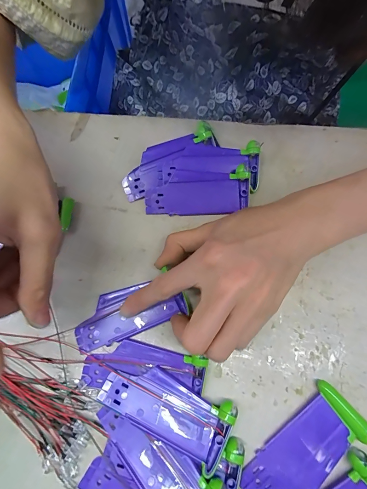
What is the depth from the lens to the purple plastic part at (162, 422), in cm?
19.0
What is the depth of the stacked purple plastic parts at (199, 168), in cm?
24.2
